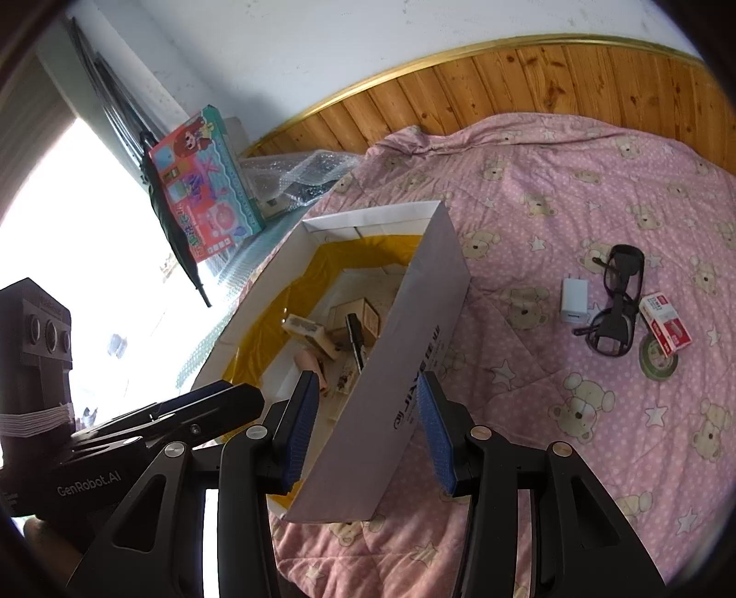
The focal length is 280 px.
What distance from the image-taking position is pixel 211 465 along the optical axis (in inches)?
2.53

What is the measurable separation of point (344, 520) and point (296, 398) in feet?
0.575

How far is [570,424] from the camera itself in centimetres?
18.5

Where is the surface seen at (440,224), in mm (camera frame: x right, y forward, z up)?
(75, 263, 78)

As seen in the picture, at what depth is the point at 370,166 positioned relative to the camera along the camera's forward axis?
0.600m

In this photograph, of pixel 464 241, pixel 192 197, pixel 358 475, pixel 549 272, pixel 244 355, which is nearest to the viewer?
pixel 358 475

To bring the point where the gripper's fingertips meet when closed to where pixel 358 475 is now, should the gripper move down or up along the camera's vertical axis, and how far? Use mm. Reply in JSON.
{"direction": "down", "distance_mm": 99}

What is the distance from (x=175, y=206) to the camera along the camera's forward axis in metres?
0.782

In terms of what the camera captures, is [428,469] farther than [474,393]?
No

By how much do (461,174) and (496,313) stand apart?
30.1cm

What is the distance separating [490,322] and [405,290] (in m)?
0.131

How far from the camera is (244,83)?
0.649 metres

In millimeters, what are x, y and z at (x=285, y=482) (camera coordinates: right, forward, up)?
(-22, 66, -50)

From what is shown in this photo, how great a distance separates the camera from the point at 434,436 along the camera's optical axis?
0.288ft

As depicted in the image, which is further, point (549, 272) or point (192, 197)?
point (192, 197)

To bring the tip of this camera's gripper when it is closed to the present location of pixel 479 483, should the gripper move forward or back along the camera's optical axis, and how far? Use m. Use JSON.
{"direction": "back", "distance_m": 0.071}

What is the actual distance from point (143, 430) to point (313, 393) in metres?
0.076

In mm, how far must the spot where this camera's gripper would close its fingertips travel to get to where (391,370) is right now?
87

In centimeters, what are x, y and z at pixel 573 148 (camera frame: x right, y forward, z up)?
(38.2, 35.3, 28.4)

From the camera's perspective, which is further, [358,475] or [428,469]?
[428,469]

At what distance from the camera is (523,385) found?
9.15 inches

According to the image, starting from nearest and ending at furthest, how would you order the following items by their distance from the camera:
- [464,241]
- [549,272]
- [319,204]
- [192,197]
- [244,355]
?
1. [549,272]
2. [244,355]
3. [464,241]
4. [319,204]
5. [192,197]

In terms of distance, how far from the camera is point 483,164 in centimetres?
44.7

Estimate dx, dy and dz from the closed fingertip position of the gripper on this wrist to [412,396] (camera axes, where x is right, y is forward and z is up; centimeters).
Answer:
(4.3, 11.8, -4.8)

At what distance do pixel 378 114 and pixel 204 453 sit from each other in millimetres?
744

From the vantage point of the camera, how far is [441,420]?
0.280 ft

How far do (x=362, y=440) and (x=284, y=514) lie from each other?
82mm
